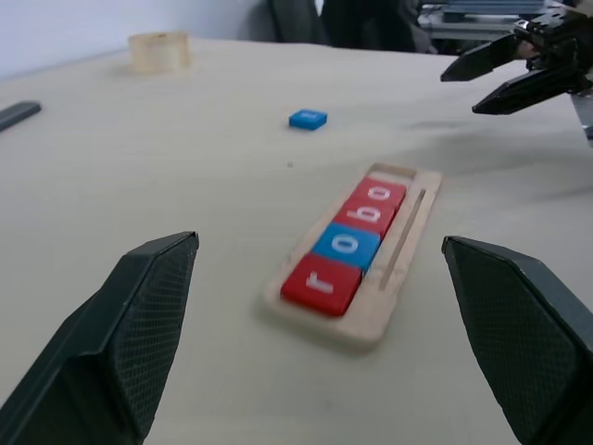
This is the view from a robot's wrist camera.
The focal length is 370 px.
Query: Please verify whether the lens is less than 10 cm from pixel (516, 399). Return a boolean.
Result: true
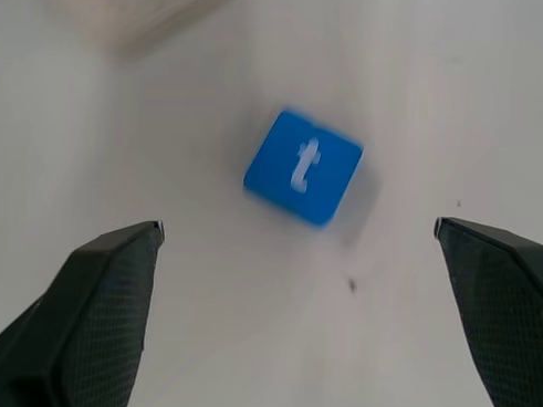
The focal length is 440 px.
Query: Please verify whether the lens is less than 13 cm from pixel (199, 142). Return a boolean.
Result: false
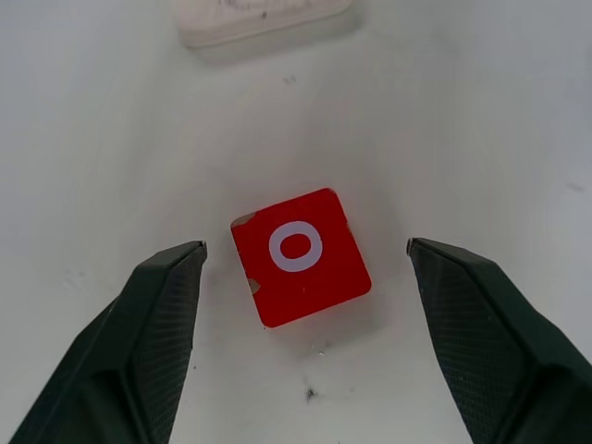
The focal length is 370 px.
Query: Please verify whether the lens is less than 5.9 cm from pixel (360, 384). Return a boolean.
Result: false
